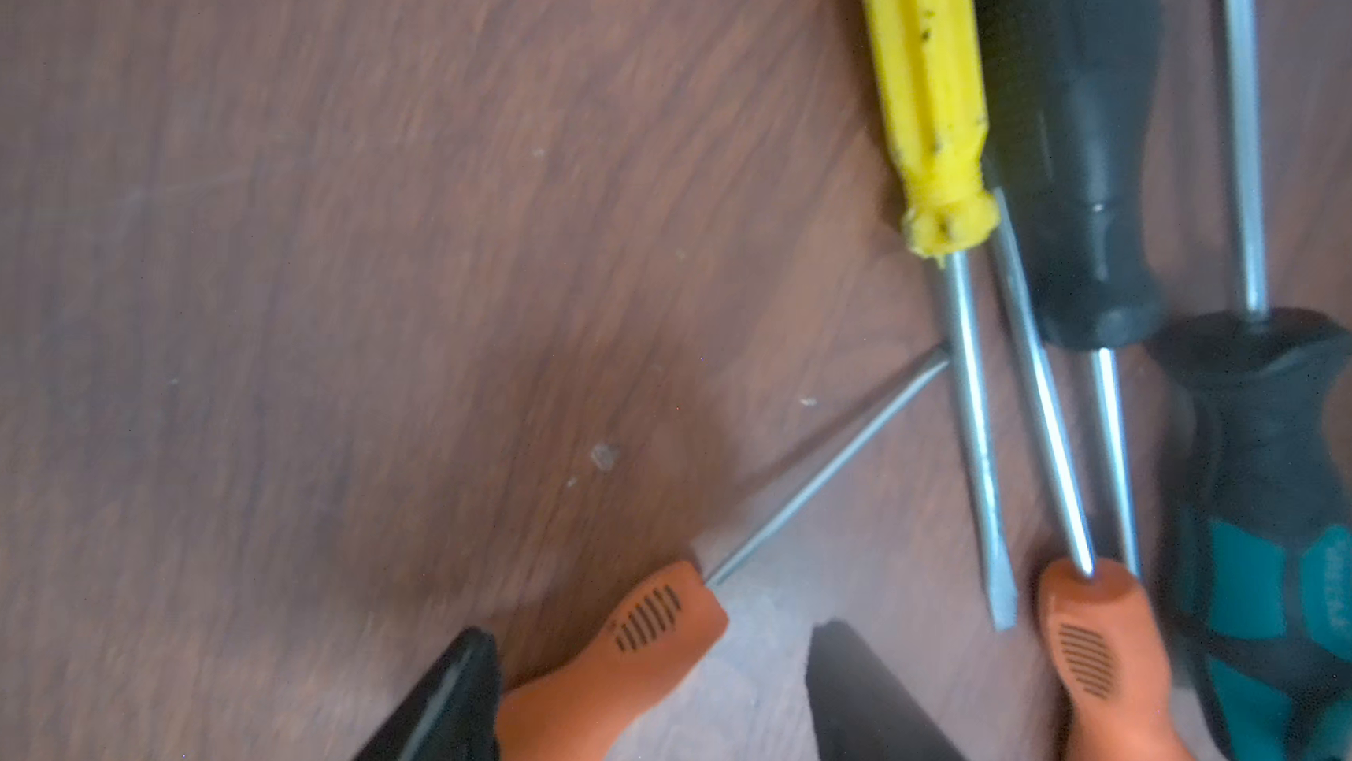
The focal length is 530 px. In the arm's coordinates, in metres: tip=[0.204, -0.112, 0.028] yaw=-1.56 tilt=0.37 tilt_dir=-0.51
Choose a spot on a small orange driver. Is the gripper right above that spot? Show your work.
Small orange driver: at (568, 711)
Going straight down, the gripper lands at: (651, 605)
Gap right in the image ≈ -0.017 m
Gap up in the image ≈ -0.016 m
Image right, in the arm's axes = (cos(yaw), sin(yaw)) = (cos(-1.56), sin(-1.56)) = (0.011, -1.000)
Image up, in the arm's axes = (-sin(yaw), cos(yaw)) = (1.000, 0.011)
Move = gap right · image right + gap up · image up = -0.017 · (0.011, -1.000) + (-0.016) · (1.000, 0.011) = (-0.016, 0.017) m
Goal = tip + move = (0.204, -0.112) + (-0.016, 0.017) = (0.188, -0.095) m
Length of the move = √((-0.016)² + 0.017²) = 0.023 m
Lined up (within 0.02 m)? 0.023 ≥ 0.02, so no
